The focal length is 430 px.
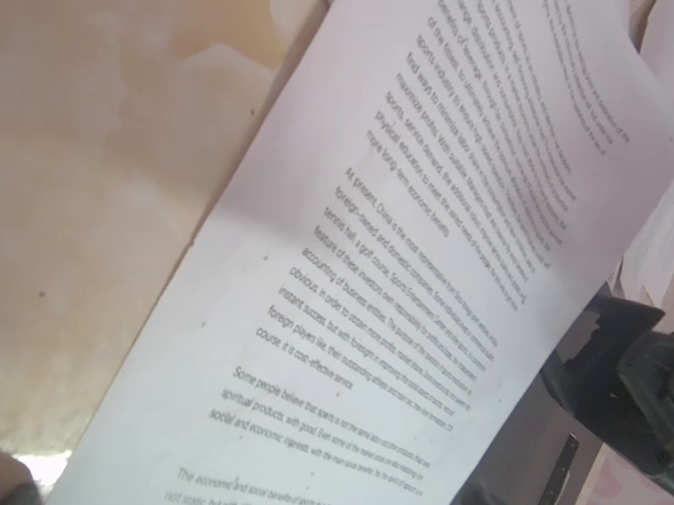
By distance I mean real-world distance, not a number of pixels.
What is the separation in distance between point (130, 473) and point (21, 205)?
0.07m

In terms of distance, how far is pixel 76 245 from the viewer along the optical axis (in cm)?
7.8

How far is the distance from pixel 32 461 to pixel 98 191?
0.06 meters

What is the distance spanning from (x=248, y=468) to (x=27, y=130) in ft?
0.36

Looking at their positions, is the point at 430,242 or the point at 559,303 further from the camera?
the point at 559,303

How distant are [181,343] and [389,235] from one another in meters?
0.08

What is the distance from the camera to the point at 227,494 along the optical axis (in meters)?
0.13

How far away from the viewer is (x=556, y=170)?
0.767ft

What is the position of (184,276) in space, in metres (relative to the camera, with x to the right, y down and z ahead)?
(-0.037, 0.005, 0.099)

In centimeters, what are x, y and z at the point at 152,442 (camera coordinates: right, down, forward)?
(-4.8, 4.7, 10.3)

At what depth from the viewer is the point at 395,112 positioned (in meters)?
0.14

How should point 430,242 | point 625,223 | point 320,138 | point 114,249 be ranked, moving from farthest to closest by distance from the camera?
1. point 625,223
2. point 430,242
3. point 320,138
4. point 114,249

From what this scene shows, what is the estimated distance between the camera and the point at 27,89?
6.6 cm

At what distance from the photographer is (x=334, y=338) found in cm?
14.8

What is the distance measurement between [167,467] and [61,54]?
3.81 inches

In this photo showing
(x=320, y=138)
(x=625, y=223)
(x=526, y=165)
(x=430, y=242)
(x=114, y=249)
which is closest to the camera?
(x=114, y=249)

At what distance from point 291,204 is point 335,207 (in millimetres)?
18

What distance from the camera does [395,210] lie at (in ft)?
0.51

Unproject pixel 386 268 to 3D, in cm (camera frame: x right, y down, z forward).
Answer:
(1.6, 0.6, 15.9)

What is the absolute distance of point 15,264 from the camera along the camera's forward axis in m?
0.07

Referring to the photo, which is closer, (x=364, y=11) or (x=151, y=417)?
(x=151, y=417)

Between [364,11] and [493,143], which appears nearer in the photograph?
[364,11]

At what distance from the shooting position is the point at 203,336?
10.7 centimetres
